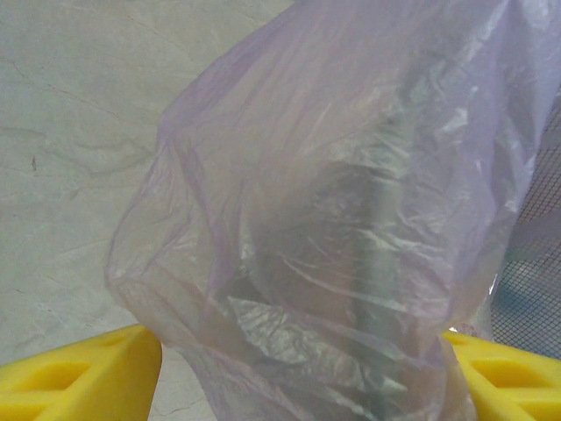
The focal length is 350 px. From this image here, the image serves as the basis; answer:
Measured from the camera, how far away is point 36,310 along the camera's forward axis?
27.3cm

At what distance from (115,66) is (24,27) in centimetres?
8.4

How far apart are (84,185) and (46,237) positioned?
2.14 inches

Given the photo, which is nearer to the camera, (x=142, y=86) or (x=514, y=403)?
(x=514, y=403)

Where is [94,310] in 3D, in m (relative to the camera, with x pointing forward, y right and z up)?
(0.288, -0.153, -0.083)

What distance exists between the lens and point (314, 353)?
0.06 m

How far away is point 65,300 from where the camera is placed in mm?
282

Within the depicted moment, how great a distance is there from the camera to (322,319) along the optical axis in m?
0.06

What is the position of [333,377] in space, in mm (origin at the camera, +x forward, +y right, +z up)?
(62, 11, -30)

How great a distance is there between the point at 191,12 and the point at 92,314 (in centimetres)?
34.1

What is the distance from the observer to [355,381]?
6.1 centimetres

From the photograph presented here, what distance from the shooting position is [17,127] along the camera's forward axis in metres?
0.30

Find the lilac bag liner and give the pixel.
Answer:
(333, 219)

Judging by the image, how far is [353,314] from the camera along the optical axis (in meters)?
0.06

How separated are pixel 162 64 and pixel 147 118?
0.07 metres

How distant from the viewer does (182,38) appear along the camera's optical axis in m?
0.38

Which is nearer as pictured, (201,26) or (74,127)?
(74,127)

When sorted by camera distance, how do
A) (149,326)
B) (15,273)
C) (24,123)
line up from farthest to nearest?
(24,123)
(15,273)
(149,326)
